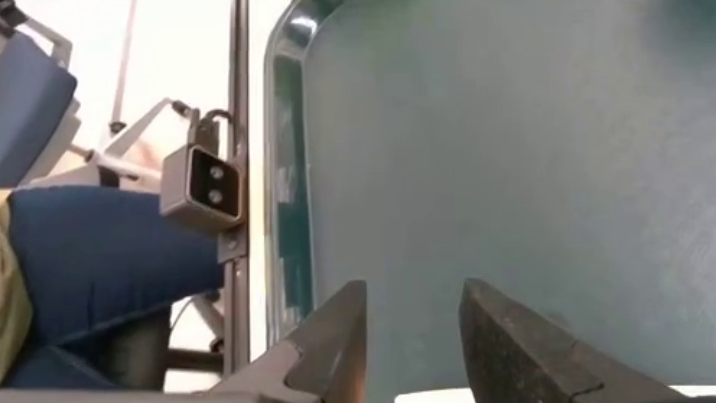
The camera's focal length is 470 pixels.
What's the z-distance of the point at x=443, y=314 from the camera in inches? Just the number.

9.2

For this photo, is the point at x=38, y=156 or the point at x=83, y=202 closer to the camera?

point at x=83, y=202

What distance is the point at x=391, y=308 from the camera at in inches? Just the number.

9.8

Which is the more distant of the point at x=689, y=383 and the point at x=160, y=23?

point at x=160, y=23

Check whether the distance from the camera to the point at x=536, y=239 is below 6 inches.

No.

